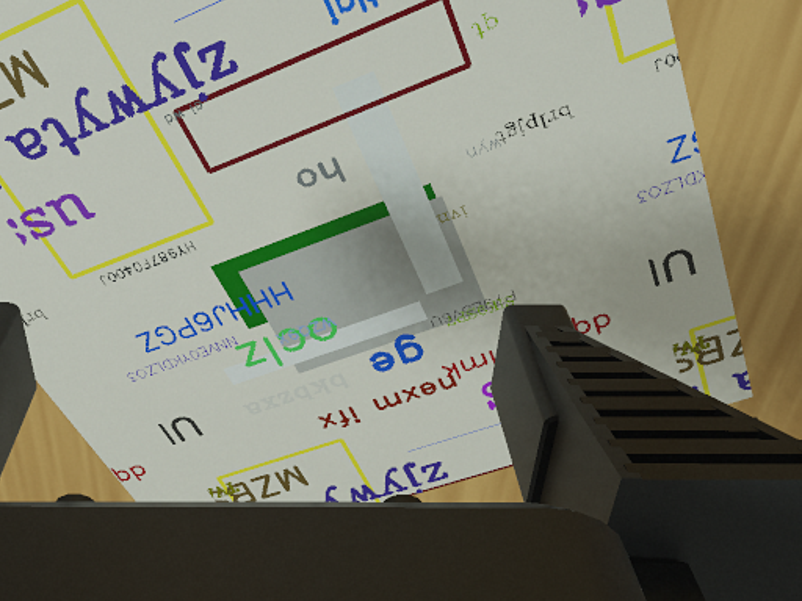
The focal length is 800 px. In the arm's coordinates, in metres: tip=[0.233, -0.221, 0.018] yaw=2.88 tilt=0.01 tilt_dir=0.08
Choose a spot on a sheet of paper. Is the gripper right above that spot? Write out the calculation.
Sheet of paper: pixel (273, 136)
Going straight down, the gripper lands at: (281, 133)
Offset right in the picture: about -0.002 m
Offset up in the picture: about -0.001 m
Picture right, in the arm's axes = (cos(yaw), sin(yaw)) = (cos(2.88), sin(2.88)) = (-0.966, 0.259)
Picture up, in the arm's axes = (-sin(yaw), cos(yaw)) = (-0.259, -0.966)
Move = offset right * picture right + offset up * picture up = -0.002 * (-0.966, 0.259) + (-0.001) * (-0.259, -0.966) = (0.002, 0.000) m
New position = tip + move = (0.233, -0.221) + (0.002, 0.000) = (0.235, -0.221) m
Length of the move = sqrt(0.002^2 + 0.000^2) = 0.002 m
Lined up (within 0.02 m)? 0.002 < 0.02, so yes
